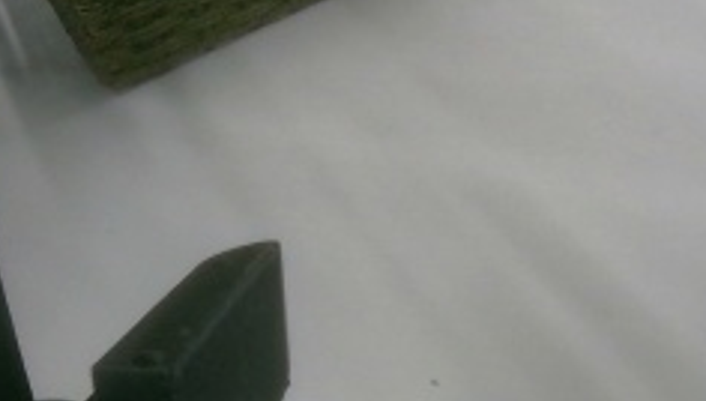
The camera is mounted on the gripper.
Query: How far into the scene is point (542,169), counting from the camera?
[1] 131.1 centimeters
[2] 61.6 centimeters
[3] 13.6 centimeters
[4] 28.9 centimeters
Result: 4
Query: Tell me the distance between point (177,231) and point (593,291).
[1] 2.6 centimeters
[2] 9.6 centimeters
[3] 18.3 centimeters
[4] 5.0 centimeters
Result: 3
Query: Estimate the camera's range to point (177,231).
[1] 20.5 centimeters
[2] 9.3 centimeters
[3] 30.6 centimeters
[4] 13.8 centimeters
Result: 3
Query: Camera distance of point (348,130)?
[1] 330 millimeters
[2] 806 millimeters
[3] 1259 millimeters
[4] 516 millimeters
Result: 1
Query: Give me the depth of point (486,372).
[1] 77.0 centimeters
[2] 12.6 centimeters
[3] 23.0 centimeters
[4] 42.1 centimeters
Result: 3
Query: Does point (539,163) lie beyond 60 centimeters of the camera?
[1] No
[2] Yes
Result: 1
